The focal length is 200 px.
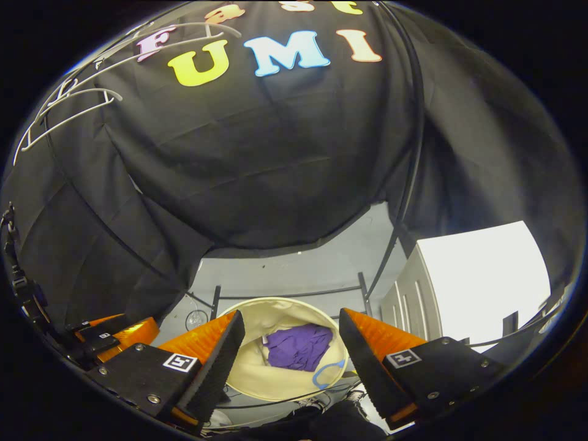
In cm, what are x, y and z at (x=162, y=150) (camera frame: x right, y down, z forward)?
(-71.3, -44.2, 83.5)

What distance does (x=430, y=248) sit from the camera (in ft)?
1.306

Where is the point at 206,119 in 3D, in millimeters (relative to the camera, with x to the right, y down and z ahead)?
(-420, -565, 771)

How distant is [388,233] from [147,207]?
1.559 m

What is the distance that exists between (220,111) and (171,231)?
2.955ft

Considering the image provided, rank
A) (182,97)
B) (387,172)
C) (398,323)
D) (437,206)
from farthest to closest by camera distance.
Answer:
1. (387,172)
2. (437,206)
3. (182,97)
4. (398,323)

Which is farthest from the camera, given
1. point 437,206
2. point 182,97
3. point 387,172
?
point 387,172

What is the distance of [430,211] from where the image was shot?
0.893 metres

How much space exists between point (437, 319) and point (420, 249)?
198mm

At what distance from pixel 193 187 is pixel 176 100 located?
1.907ft

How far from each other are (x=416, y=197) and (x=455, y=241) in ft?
2.383

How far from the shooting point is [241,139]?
867mm

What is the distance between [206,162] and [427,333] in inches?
46.46

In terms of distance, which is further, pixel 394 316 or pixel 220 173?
pixel 220 173

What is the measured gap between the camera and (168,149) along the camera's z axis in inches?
33.23

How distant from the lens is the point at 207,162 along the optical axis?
0.928m

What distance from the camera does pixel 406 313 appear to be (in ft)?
1.504

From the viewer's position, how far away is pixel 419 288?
1.302 ft

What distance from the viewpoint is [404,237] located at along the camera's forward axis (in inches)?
42.42

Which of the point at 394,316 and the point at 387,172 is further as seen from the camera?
the point at 387,172

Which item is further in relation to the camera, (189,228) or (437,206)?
(189,228)

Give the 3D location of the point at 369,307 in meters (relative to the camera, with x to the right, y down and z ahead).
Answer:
(0.373, 0.476, 0.822)

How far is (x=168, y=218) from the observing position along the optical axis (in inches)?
42.80
